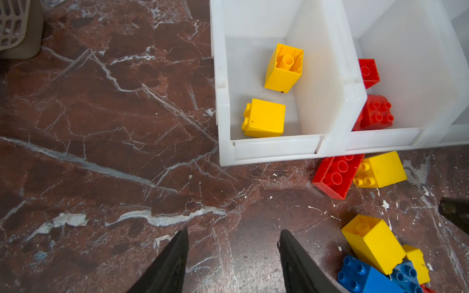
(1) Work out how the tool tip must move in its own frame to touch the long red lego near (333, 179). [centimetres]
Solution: right by 11.8 cm, then down by 3.3 cm, then forward by 9.4 cm
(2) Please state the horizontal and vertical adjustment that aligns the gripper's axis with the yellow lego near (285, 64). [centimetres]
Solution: right by 5.9 cm, then up by 8.1 cm
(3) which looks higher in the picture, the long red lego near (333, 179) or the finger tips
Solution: the long red lego near (333, 179)
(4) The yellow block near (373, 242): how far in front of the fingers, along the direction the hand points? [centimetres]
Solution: 4.5 cm
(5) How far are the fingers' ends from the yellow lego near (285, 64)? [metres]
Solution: 0.173 m
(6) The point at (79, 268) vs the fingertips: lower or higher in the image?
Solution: lower
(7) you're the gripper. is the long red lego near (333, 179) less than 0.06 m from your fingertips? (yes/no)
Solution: no
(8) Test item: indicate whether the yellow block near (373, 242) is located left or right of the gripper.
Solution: right
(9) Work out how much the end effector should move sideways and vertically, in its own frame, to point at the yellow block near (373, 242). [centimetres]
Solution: right by 14.3 cm, then down by 7.0 cm
